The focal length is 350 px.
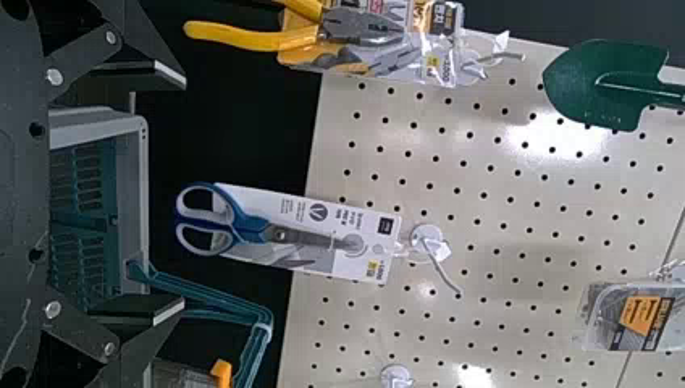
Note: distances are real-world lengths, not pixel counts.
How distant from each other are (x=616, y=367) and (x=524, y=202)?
0.237 metres

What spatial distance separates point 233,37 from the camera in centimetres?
24.4

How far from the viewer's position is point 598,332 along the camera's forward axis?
29.3 centimetres

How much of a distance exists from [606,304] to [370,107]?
0.267 meters

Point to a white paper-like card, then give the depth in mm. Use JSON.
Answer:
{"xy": [364, 231], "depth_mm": 320}

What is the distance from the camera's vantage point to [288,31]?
9.88 inches

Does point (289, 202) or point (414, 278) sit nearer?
point (289, 202)

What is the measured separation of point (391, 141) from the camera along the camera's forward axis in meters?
0.354

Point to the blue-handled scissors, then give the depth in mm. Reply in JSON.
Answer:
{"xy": [262, 231], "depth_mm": 318}

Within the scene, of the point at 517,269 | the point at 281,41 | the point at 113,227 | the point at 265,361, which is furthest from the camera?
the point at 265,361

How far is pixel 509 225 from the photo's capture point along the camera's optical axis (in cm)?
37.0

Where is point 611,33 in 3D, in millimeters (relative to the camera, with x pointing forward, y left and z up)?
(351, -272, 162)

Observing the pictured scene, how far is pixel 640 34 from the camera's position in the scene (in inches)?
13.87

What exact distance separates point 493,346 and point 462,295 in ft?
0.254

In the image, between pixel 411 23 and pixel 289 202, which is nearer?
pixel 411 23

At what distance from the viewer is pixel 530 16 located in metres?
0.346

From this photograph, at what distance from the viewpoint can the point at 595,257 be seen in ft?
1.237

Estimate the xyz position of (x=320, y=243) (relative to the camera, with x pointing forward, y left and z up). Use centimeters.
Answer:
(32.2, 2.0, -4.6)

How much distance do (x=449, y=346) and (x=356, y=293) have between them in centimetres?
12.7

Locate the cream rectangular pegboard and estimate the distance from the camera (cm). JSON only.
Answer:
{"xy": [483, 186], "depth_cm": 36.2}
